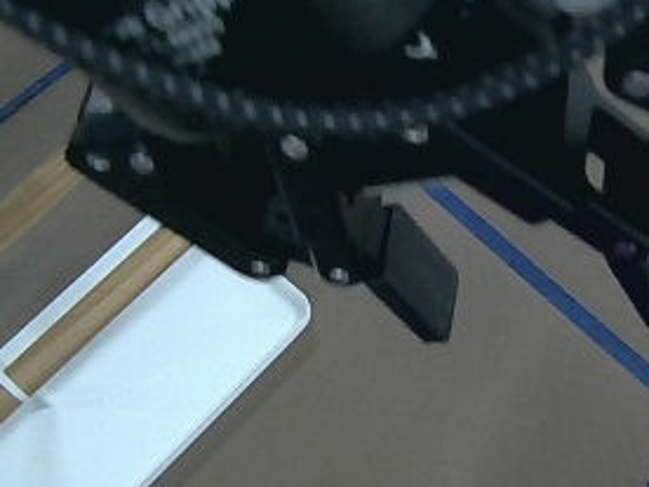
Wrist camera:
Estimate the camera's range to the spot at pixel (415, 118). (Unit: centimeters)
17.2 centimeters
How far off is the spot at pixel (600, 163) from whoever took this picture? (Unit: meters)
0.209 meters
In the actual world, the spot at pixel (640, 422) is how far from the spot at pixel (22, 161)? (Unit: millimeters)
365 millimeters
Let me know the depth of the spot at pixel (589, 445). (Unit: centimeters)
49.7 centimeters
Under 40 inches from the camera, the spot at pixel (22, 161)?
yes
